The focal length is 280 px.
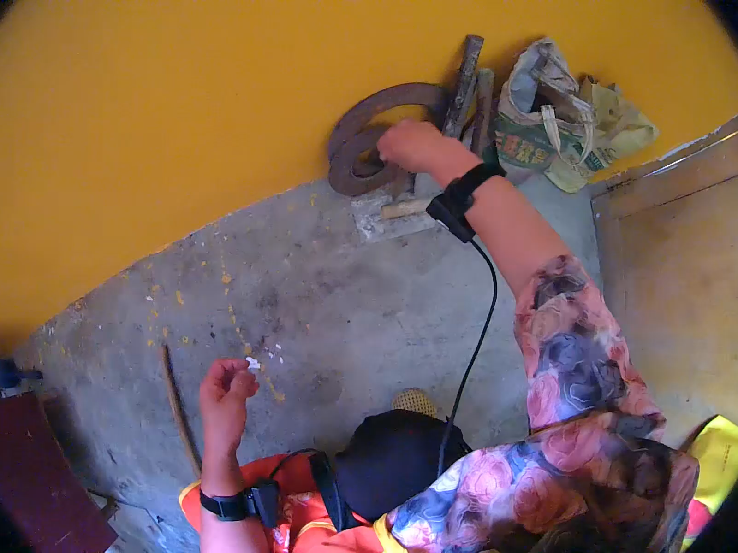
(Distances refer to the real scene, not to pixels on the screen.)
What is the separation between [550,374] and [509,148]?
18.87 inches

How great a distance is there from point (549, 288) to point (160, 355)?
0.723 meters

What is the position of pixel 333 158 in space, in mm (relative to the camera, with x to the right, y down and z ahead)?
(-60, -203, 458)

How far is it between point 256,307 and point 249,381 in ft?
0.832

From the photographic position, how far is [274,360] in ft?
1.806

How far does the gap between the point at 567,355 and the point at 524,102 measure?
47.0 centimetres

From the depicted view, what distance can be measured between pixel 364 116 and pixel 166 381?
683mm

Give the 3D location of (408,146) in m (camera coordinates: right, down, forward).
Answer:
(0.052, -0.166, 0.335)

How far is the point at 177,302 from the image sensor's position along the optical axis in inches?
20.75

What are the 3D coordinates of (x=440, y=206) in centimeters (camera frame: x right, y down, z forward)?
(9.1, -8.8, 34.3)

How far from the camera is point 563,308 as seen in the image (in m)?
0.189

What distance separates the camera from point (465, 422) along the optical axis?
2.008ft

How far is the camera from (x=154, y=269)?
52.1 cm

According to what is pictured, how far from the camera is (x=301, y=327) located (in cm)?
56.2

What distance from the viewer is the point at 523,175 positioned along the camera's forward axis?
1.796 feet

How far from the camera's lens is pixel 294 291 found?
56.7 centimetres

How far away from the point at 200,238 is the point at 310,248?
25.3cm

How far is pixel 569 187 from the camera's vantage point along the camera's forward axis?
0.656 meters
